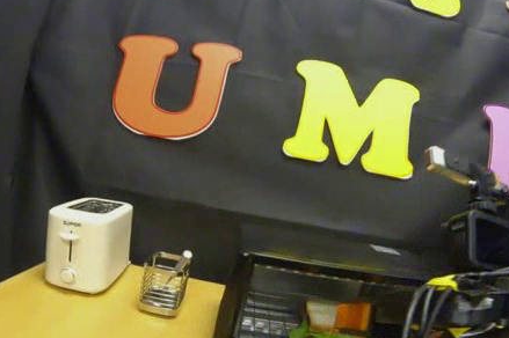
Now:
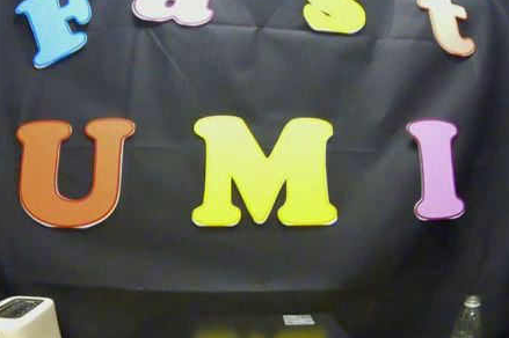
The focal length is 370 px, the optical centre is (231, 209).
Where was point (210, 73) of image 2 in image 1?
[317, 24]
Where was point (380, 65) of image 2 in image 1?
[467, 50]
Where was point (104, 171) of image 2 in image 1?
[205, 90]
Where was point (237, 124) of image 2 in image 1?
[336, 72]
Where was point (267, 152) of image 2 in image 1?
[360, 102]
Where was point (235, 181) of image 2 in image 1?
[328, 121]
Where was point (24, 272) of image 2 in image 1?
[101, 176]
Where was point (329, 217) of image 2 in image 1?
[405, 172]
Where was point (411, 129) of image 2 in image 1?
[486, 110]
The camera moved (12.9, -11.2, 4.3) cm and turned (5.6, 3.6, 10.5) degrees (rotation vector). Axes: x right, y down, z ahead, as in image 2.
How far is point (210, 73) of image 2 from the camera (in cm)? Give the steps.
In image 1: (317, 24)
Lens distortion: too large to triangulate
Depth by eye ≈ 84.0 cm
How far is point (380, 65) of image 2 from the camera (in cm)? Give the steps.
In image 1: (467, 50)
Lens distortion: too large to triangulate
Depth by eye ≈ 83.1 cm
